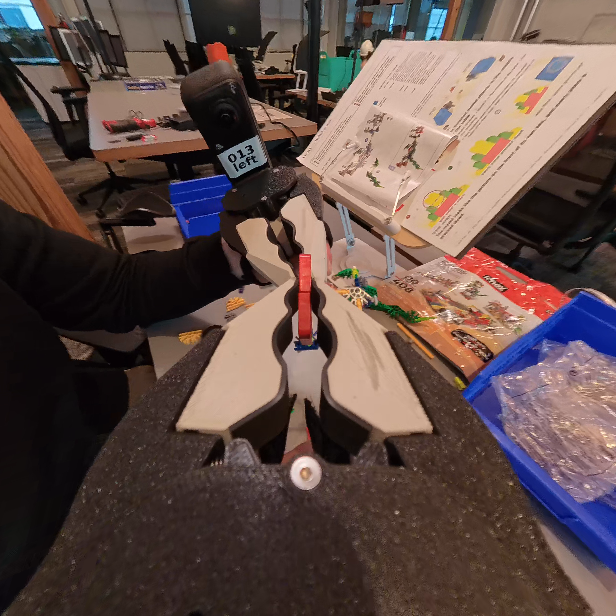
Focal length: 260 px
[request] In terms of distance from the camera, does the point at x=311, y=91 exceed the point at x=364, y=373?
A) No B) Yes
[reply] B)
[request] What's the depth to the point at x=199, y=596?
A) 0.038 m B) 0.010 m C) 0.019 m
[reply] A)
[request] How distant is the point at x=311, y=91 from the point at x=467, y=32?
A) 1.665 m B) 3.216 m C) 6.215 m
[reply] C)
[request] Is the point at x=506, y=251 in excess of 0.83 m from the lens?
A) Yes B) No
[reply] A)
